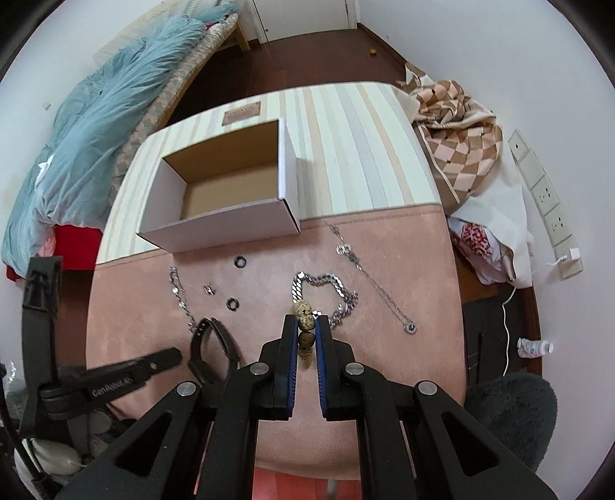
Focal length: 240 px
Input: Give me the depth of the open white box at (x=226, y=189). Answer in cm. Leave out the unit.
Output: 30.0
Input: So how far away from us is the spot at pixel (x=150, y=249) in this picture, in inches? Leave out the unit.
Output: 11.7
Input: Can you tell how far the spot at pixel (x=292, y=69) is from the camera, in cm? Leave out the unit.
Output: 117.0
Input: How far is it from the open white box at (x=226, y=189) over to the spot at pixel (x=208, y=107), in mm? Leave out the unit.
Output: 1330
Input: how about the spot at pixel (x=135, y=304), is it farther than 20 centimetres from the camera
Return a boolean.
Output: true
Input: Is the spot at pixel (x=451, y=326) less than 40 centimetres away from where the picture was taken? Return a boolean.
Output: true
